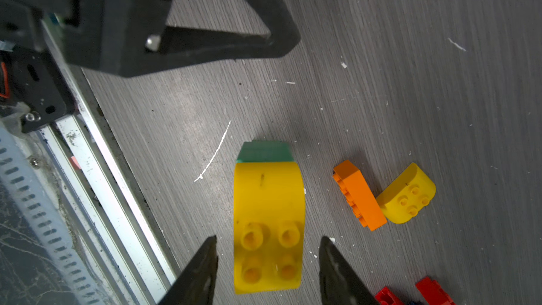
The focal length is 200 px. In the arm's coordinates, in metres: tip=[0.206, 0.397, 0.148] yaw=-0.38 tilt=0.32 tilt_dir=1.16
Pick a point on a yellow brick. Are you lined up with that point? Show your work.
Yellow brick: pixel (268, 184)
Going straight down, the gripper lands at: (272, 246)
Gap right in the picture: about -0.003 m
Gap up in the picture: about 0.028 m
Picture right, in the arm's axes = (cos(yaw), sin(yaw)) = (cos(-0.38), sin(-0.38)) = (0.929, -0.371)
Picture up, in the arm's axes = (-sin(yaw), cos(yaw)) = (0.371, 0.929)
Move = gap right * picture right + gap up * picture up = -0.003 * (0.929, -0.371) + 0.028 * (0.371, 0.929) = (0.008, 0.027) m
Goal = tip + move = (0.206, 0.397) + (0.008, 0.027) = (0.214, 0.424) m
Distance to move = sqrt(0.008^2 + 0.027^2) = 0.028 m
Lined up (within 0.02 m)? 0.028 >= 0.02, so no
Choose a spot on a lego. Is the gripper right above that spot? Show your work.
Lego: pixel (410, 192)
Going straight down, the gripper lands at: (272, 246)
Gap right in the picture: about 0.144 m
Gap up in the picture: about -0.024 m (measured parallel to the ground, though from here the point appears above the landing spot)
Picture right, in the arm's axes = (cos(yaw), sin(yaw)) = (cos(-0.38), sin(-0.38)) = (0.929, -0.371)
Picture up, in the arm's axes = (-sin(yaw), cos(yaw)) = (0.371, 0.929)
Move = gap right * picture right + gap up * picture up = 0.144 * (0.929, -0.371) + (-0.024) * (0.371, 0.929) = (0.125, -0.076) m
Goal = tip + move = (0.206, 0.397) + (0.125, -0.076) = (0.331, 0.321) m
Distance to move = sqrt(0.125^2 + (-0.076)^2) = 0.146 m
Lined up (within 0.02 m)? 0.146 >= 0.02, so no
